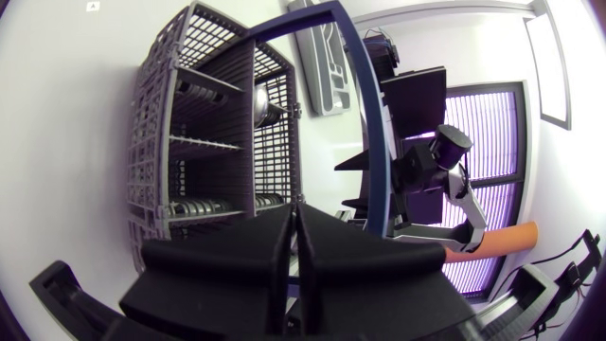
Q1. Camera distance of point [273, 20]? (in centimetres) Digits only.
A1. 16.3

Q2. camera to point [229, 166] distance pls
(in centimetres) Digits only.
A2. 16.2

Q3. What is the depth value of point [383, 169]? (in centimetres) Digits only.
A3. 11.6

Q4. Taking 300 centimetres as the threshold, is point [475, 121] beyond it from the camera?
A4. No.

